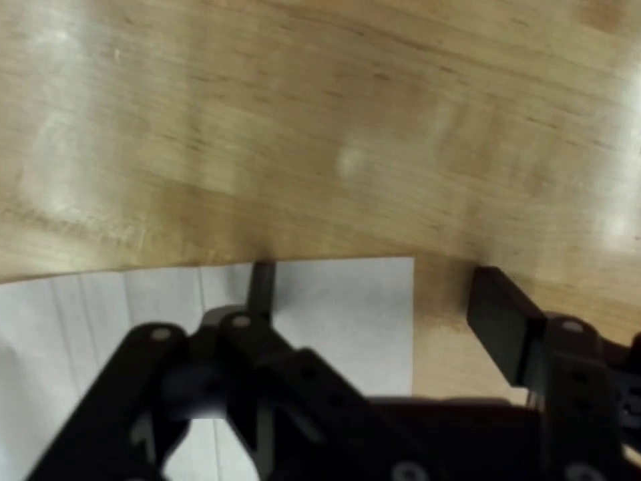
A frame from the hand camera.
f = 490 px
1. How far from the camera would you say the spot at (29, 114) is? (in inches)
roughly 5.6 in
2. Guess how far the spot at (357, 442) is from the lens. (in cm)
roughly 7.5 cm
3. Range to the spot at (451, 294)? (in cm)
roughly 17.2 cm
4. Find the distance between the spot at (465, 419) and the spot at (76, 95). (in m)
roughly 0.135 m
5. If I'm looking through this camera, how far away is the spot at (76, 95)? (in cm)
roughly 14.3 cm
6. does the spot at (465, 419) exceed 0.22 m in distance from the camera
no
